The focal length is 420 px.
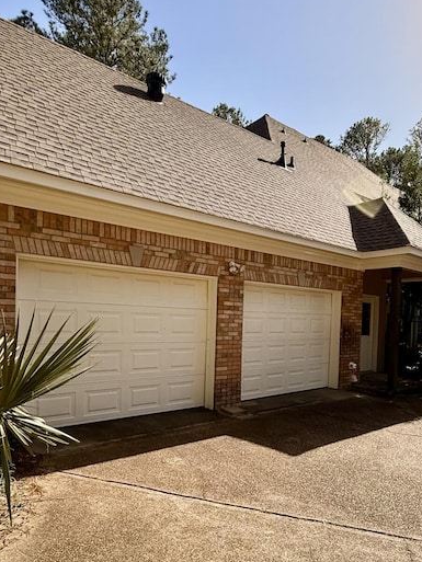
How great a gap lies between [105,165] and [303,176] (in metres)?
6.77

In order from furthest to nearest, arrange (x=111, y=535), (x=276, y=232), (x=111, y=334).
(x=276, y=232), (x=111, y=334), (x=111, y=535)

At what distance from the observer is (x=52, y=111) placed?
6.86 metres

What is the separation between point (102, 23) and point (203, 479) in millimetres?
22144

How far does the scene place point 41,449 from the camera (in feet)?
17.1

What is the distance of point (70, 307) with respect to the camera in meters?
5.94

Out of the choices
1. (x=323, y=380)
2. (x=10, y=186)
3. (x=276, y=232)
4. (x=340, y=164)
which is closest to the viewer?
(x=10, y=186)

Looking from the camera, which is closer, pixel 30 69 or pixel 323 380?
pixel 30 69

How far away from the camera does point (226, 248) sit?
7355mm

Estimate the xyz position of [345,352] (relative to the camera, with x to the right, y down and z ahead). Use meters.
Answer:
(3.19, 1.69, 9.39)

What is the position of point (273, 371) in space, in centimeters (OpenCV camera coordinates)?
(130, 189, 828)

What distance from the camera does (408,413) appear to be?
24.3 feet

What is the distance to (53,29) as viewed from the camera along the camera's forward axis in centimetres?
2099

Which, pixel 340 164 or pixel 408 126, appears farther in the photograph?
pixel 408 126

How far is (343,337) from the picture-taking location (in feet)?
30.6

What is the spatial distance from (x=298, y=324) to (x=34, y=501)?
20.3ft

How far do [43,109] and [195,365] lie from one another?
14.8 feet

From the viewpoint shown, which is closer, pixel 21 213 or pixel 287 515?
pixel 287 515

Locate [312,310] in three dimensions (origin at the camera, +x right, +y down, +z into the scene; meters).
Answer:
(2.28, 0.69, 9.02)

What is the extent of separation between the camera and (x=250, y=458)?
4940 millimetres

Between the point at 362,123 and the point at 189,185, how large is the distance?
25707mm

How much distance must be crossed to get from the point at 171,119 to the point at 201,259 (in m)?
4.03

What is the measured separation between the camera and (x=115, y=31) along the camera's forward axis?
70.1 ft
